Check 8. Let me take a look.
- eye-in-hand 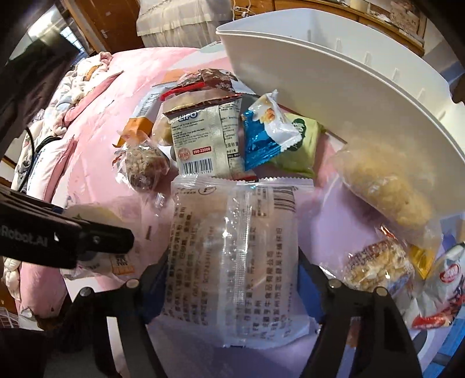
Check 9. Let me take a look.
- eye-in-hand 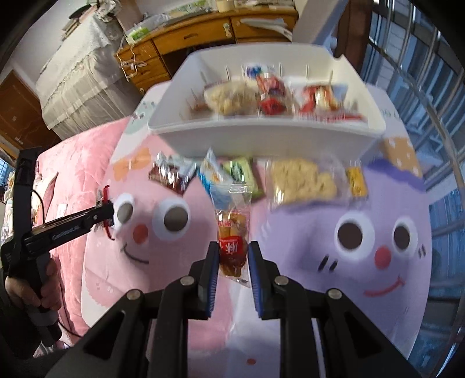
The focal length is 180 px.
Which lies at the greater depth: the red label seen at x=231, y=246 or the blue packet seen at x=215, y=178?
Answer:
The blue packet sits farther back.
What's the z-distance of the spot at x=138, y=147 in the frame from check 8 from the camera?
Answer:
Somewhere near 16.2 centimeters.
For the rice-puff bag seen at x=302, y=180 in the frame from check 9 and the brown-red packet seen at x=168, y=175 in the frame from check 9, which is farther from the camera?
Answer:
Farther: the brown-red packet
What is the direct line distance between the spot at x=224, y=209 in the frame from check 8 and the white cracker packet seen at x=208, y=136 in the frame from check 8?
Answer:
~7.0 centimeters
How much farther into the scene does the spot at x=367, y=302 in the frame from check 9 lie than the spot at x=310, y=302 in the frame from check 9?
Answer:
Roughly 9.2 centimeters farther from the camera.
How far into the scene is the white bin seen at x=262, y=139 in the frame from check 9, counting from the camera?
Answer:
It's about 21.1 centimeters away.
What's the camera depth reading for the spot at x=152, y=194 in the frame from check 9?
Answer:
It's roughly 27.6 centimeters from the lens.
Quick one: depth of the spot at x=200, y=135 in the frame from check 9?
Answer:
Looks like 21.8 centimeters.
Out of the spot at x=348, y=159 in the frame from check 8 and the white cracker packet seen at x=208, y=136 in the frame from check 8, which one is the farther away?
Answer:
The farther one is the white cracker packet seen at x=208, y=136 in the frame from check 8.
